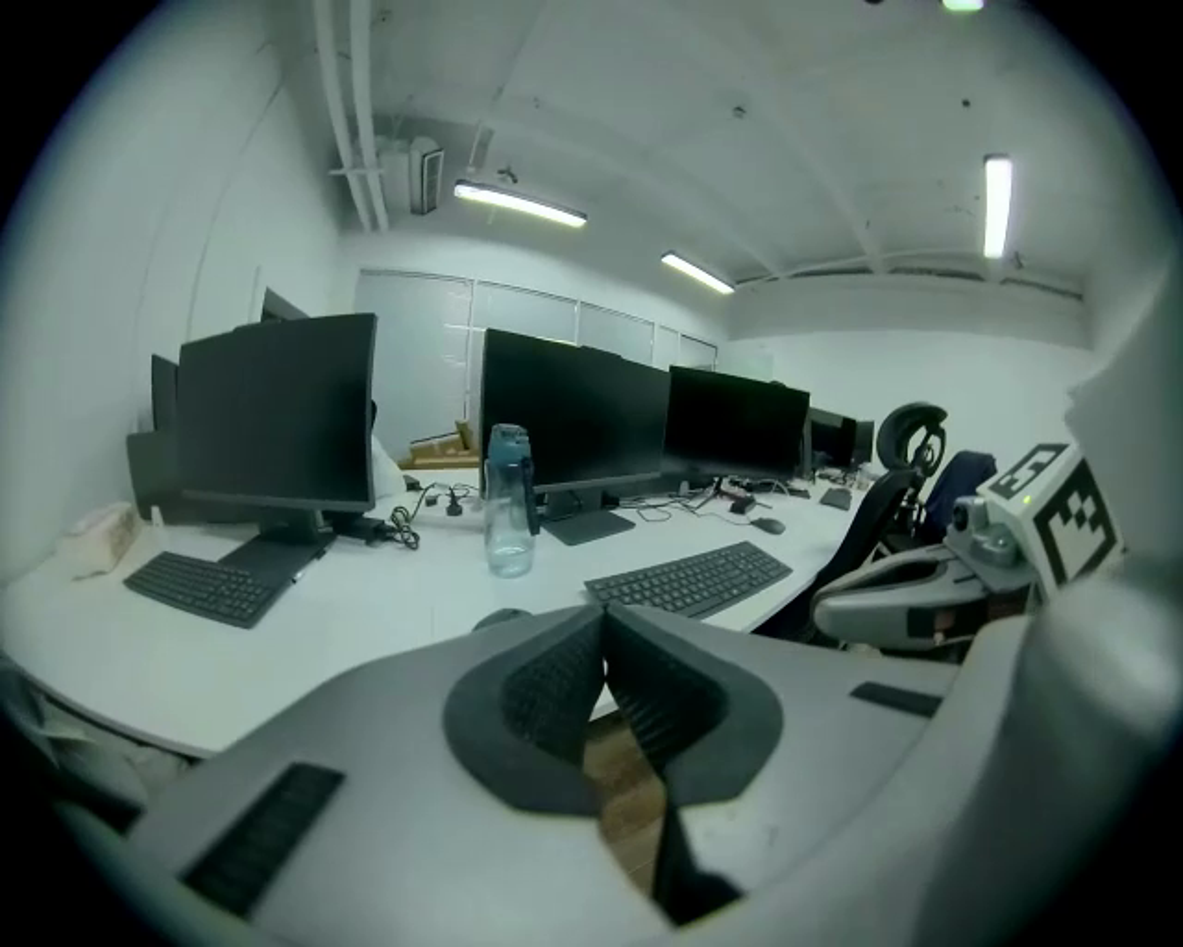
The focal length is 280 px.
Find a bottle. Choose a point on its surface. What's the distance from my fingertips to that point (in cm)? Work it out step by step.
Where the fingertips would meet: at (617, 598), depth ≈ 11.0 cm
Bottle: at (511, 518), depth ≈ 43.8 cm
Ahead = object depth − fingertip depth = 43.8 − 11.0 = 32.8 cm
Right of the fingertips ≈ -14.9 cm
Down from the fingertips ≈ 2.6 cm
Straight-line distance = √(ahead² + right² + down²) = √(32.8² + (-14.9)² + 2.6²) = 36.1 cm
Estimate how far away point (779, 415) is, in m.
0.925
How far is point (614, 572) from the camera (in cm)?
50.6
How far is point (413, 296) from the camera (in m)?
2.136
